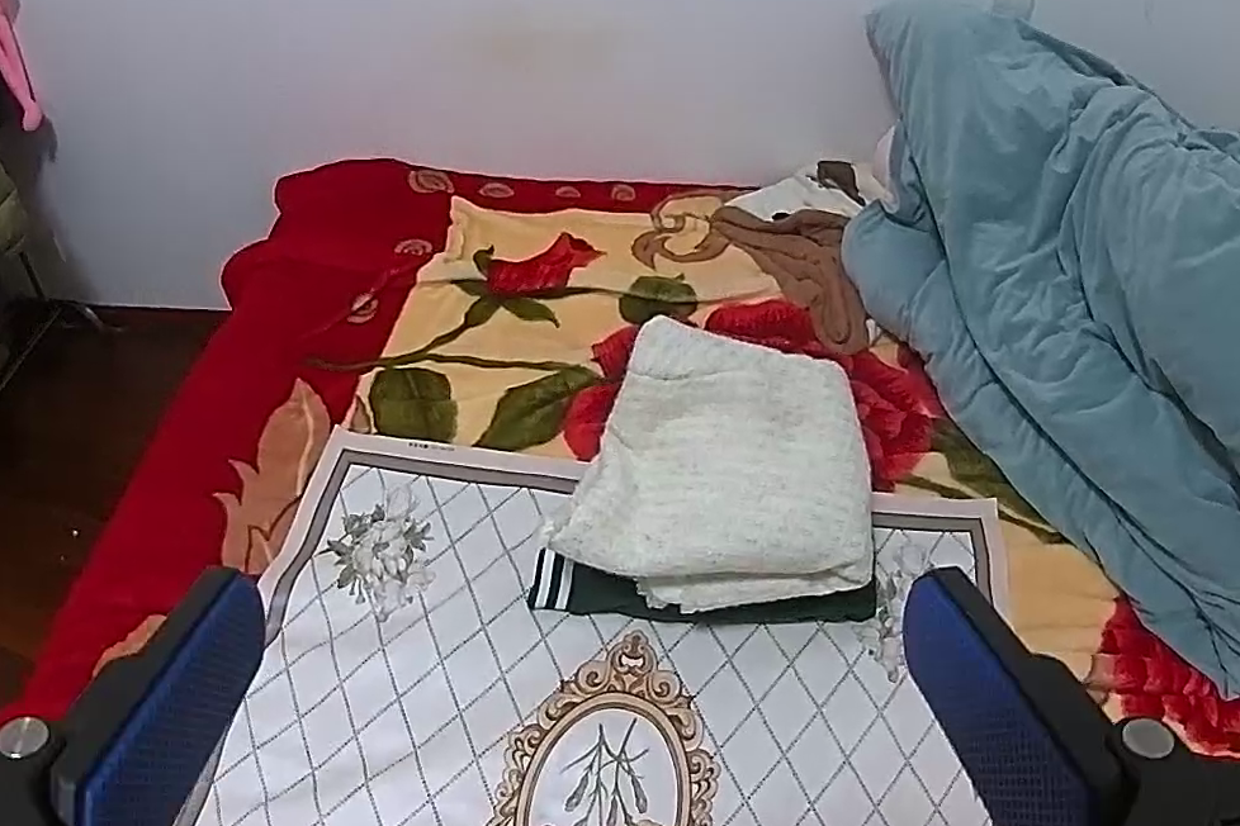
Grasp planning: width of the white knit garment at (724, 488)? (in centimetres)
27.7 centimetres
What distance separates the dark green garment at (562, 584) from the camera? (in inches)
31.9 inches
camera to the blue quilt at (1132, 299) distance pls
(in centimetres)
75.5 centimetres
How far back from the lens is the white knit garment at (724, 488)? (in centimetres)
71.1 centimetres
